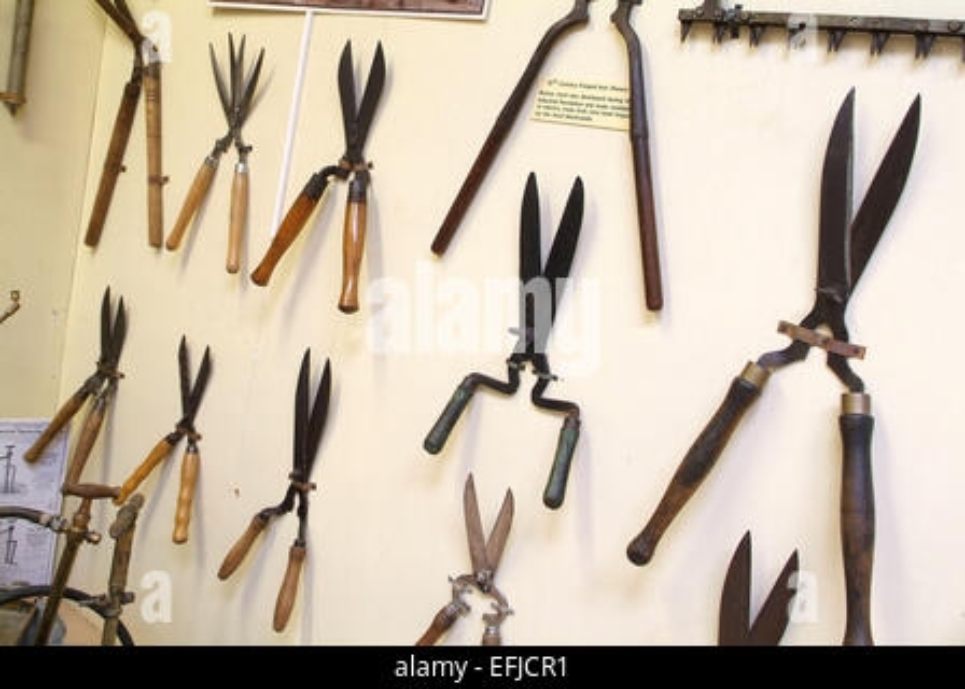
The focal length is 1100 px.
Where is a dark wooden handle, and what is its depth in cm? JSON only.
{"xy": [858, 524], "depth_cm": 115.9}
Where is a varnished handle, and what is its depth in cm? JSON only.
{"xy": [698, 461], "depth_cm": 122.9}
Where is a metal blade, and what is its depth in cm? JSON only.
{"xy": [836, 203], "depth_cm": 122.8}
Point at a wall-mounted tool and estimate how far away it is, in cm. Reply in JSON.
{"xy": [830, 315], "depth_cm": 123.3}
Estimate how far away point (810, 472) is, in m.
1.242
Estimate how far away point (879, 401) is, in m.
1.224
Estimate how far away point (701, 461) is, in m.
1.228
